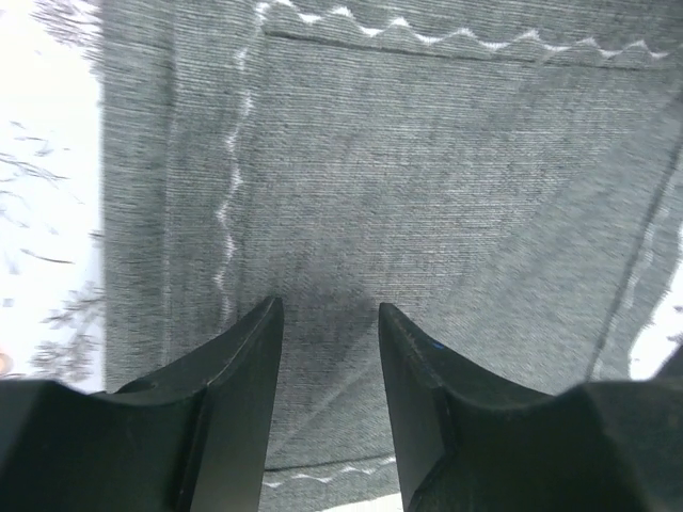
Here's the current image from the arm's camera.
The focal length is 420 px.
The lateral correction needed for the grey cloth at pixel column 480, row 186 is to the right.
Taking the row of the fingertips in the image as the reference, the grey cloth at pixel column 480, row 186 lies above it.
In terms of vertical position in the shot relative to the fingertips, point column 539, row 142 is further up.
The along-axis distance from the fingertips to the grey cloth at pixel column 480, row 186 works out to 39 mm.
